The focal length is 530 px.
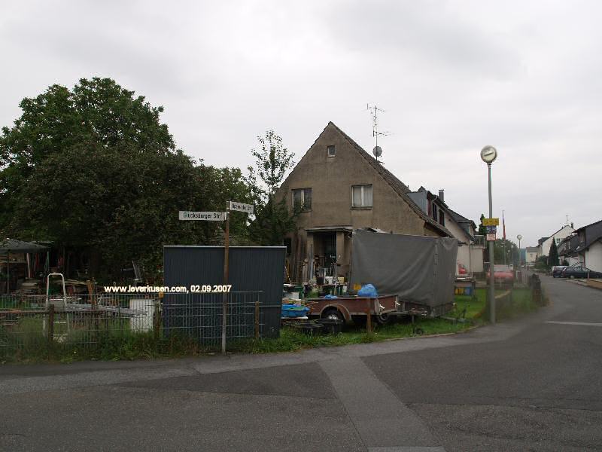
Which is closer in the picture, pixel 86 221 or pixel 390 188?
pixel 86 221

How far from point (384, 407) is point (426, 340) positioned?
18.5 ft

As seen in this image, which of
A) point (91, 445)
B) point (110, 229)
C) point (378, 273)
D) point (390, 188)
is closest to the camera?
point (91, 445)

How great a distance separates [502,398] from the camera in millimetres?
7035

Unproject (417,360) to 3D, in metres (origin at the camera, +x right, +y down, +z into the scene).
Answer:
(2.11, 2.44, 9.53)

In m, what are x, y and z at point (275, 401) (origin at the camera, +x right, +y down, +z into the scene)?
(-0.34, 2.30, 6.92)

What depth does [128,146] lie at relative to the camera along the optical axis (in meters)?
22.6

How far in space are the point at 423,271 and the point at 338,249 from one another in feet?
35.0

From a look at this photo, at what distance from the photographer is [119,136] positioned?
30219 millimetres

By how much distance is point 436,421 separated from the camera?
19.8 feet

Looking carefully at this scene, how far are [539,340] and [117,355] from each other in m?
9.18

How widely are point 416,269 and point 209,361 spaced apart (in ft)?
24.8

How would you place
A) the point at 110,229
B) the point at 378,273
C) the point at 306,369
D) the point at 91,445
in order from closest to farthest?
the point at 91,445
the point at 306,369
the point at 378,273
the point at 110,229

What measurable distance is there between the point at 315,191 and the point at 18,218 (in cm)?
1374

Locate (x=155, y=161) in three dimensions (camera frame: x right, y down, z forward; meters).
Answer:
(-5.75, -2.54, 20.75)

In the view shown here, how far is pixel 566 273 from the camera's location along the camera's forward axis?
5859 centimetres

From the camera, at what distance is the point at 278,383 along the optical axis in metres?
7.82

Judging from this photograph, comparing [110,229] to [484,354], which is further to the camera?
[110,229]

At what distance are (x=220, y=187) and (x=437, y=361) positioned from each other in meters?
14.7

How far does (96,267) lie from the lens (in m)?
23.8

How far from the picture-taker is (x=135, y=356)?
9.52 metres

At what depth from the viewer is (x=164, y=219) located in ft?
64.7

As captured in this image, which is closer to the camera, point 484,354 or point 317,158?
point 484,354
